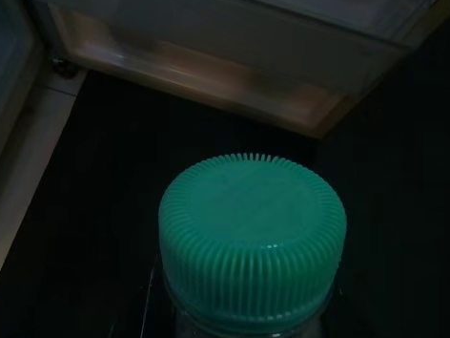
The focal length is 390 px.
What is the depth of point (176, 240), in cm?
6.4
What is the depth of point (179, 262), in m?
0.063
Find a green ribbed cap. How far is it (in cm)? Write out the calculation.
Position in the image: (254, 224)
Opposite edges: (160, 246), (341, 246)
Size in the image = 341 - 160 = 181 px
Real size ≈ 3.1 cm
Distance from the camera = focal length * real size / size in the image = 390 * 3.1 / 181 = 6.7 cm
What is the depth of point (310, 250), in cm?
6.0
